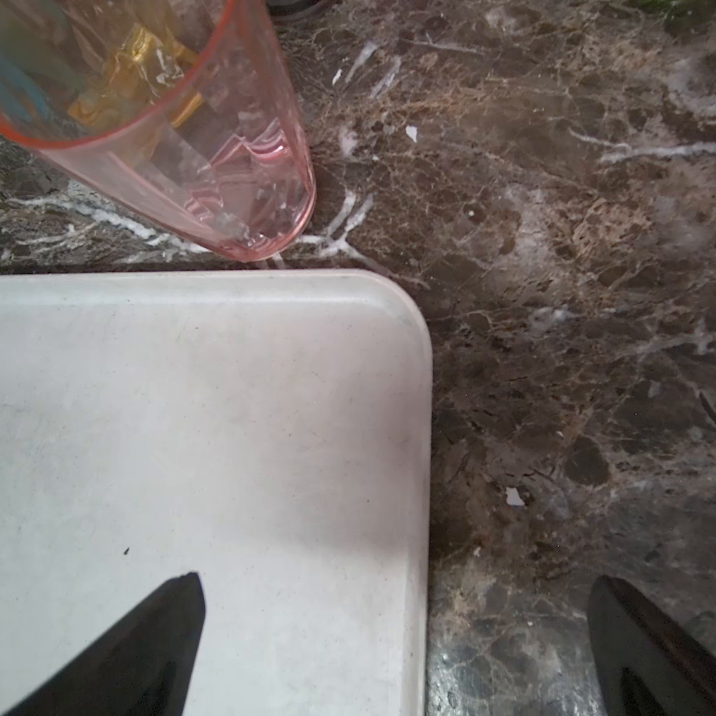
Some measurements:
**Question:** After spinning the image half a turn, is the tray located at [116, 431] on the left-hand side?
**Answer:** no

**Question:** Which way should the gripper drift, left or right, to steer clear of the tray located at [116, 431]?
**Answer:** right

